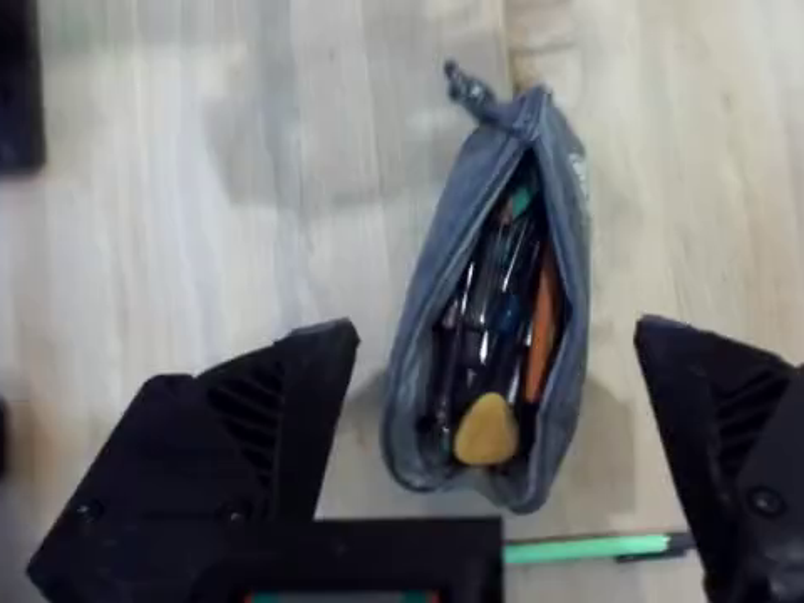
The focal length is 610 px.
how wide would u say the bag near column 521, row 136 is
around 8.9 centimeters
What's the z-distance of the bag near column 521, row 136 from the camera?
around 30.2 centimeters
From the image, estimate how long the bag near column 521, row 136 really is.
around 22.0 centimeters
